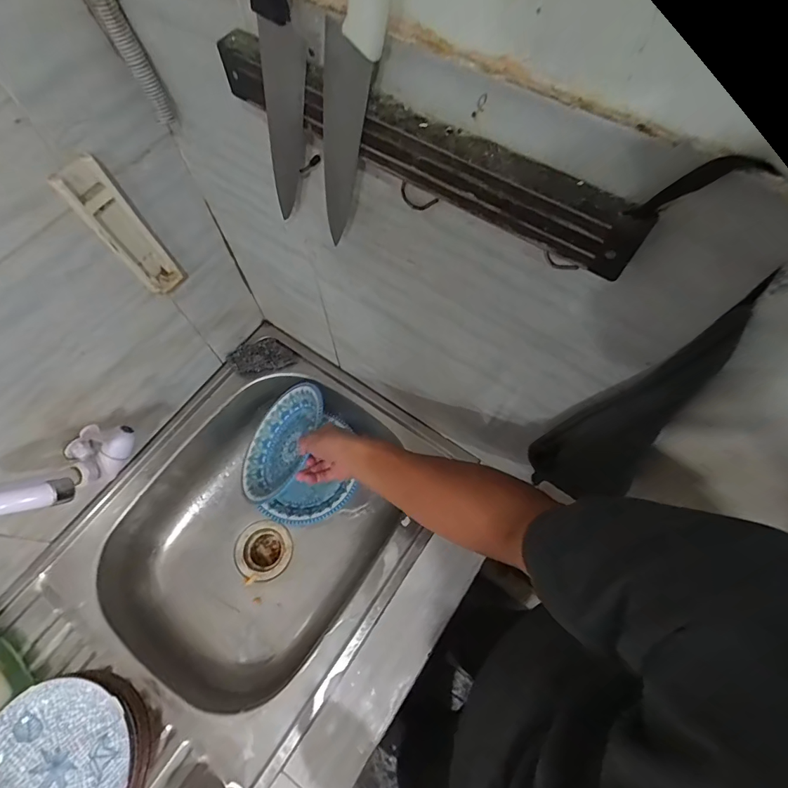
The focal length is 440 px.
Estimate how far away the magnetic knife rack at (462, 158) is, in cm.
30.2
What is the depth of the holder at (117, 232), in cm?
52.1
